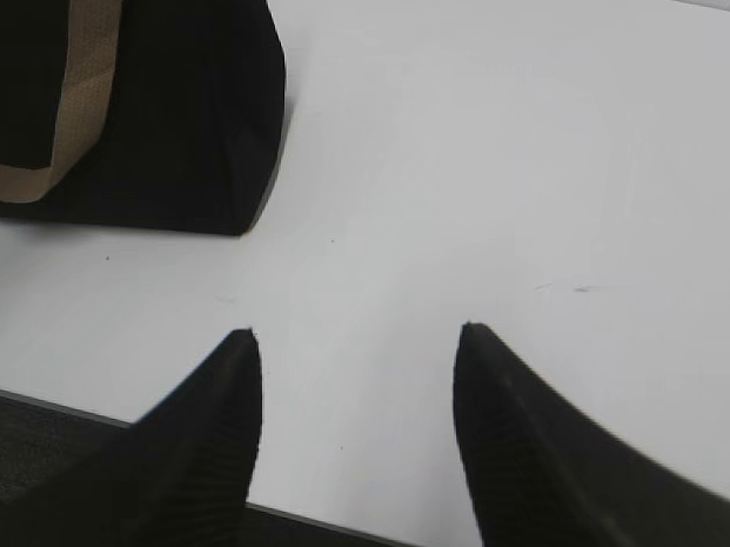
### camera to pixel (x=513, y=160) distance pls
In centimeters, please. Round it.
45 cm

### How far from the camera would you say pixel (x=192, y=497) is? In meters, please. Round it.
0.07 m

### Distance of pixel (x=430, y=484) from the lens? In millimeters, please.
322 mm

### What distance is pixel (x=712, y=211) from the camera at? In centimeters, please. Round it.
43 cm

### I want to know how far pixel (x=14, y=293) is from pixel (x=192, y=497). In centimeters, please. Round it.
35 cm

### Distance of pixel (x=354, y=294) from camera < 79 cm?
yep

